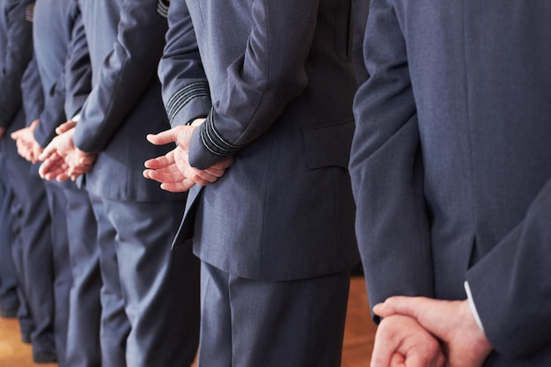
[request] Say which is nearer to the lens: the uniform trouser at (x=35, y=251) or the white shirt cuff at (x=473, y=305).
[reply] The white shirt cuff.
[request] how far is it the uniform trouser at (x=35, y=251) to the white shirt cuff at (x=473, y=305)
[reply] About 2.370 meters.
